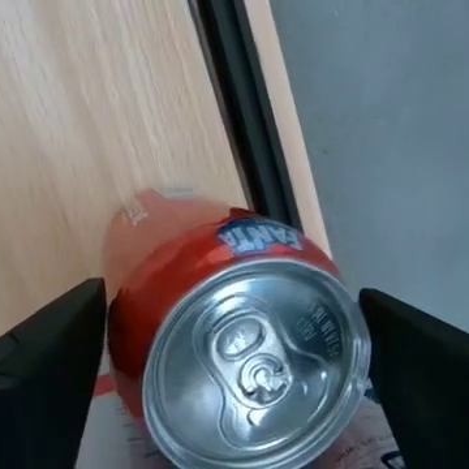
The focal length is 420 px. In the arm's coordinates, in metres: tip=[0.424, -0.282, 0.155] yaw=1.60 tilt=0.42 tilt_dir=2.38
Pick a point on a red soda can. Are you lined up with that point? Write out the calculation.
Red soda can: at (231, 345)
Spot straight below the gripper: (237, 308)
Offset right in the picture ~ -0.008 m
Offset up in the picture ~ -0.005 m
Picture right, in the arm's axes = (cos(yaw), sin(yaw)) = (cos(1.60), sin(1.60)) = (-0.029, 1.000)
Picture up, in the arm's axes = (-sin(yaw), cos(yaw)) = (-1.000, -0.029)
Move = offset right * picture right + offset up * picture up = -0.008 * (-0.029, 1.000) + (-0.005) * (-1.000, -0.029) = (0.005, -0.008) m
Target = tip + move = (0.424, -0.282) + (0.005, -0.008) = (0.429, -0.290) m
Length of the move = sqrt(0.005**2 + (-0.008)**2) = 0.009 m
Lined up (within 0.02 m)? 0.009 < 0.02, so yes
